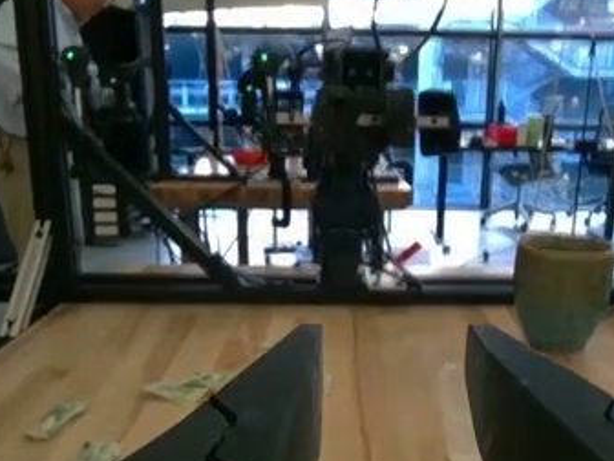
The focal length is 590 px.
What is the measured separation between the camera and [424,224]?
4.149 meters

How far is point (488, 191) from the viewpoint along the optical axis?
4291 mm

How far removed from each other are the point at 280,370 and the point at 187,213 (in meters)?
1.732

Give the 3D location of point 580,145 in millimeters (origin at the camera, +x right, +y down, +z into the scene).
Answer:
(1931, -601, 4105)

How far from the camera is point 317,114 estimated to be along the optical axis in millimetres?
563

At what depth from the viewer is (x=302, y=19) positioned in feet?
14.273

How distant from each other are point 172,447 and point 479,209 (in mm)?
4483

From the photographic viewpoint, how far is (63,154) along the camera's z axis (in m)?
0.750

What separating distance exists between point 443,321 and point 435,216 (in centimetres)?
358.8

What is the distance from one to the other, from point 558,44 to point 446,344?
4.329 m

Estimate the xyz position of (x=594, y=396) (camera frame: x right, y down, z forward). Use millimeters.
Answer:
(38, 22, 75)

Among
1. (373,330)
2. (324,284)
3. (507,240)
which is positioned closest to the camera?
(373,330)

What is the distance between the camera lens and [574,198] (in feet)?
13.552

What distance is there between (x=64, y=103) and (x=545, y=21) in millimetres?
4348

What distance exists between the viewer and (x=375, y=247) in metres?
0.775

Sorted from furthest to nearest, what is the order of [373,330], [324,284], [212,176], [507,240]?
[507,240]
[212,176]
[324,284]
[373,330]

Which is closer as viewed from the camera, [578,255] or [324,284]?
[578,255]

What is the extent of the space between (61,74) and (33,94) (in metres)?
0.040

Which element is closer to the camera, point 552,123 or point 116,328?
point 116,328

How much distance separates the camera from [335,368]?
1.911 ft

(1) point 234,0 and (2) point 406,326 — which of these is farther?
(1) point 234,0

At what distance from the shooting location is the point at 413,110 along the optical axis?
0.567 m

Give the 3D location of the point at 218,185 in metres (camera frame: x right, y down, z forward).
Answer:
(-0.257, -0.130, 1.789)
